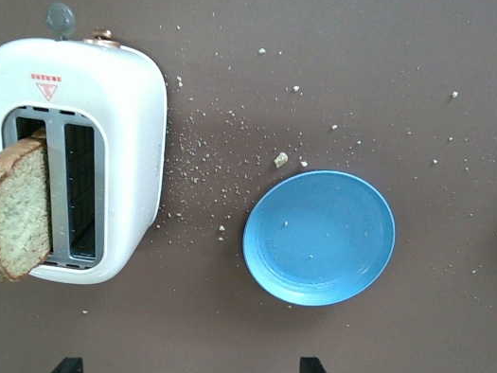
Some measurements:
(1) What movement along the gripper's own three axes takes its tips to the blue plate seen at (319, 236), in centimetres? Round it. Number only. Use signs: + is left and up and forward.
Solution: [-15, +2, +34]
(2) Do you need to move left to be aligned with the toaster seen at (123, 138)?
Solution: yes
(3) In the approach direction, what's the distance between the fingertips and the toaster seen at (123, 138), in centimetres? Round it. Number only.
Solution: 16
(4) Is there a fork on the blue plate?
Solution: No, there is no fork on the plate.
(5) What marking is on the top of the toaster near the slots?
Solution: A red warning triangle with red text
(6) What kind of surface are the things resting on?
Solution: They are on a plain, flat brown surface.
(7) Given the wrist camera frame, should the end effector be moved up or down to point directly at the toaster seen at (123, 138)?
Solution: up
